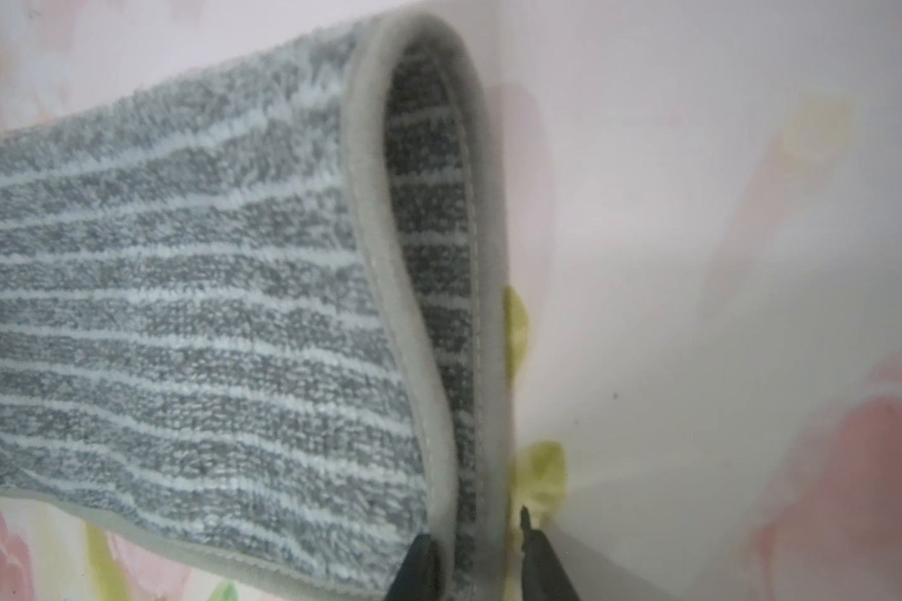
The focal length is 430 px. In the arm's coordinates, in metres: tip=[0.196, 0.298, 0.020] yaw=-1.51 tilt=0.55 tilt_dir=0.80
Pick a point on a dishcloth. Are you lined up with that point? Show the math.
Dishcloth: at (170, 306)
Where the gripper would land: (483, 550)
Error right in the picture ≈ -0.088 m
Error up in the picture ≈ 0.051 m
Picture right, in the arm's axes = (cos(yaw), sin(yaw)) = (cos(-1.51), sin(-1.51)) = (0.061, -0.998)
Picture up, in the arm's axes = (-sin(yaw), cos(yaw)) = (0.998, 0.061)
Move = error right * picture right + error up * picture up = -0.088 * (0.061, -0.998) + 0.051 * (0.998, 0.061) = (0.046, 0.091) m
Target = tip + move = (0.196, 0.298) + (0.046, 0.091) = (0.242, 0.389) m
Length of the move = sqrt(0.046^2 + 0.091^2) = 0.102 m
Lined up (within 0.02 m)? 0.102 >= 0.02, so no
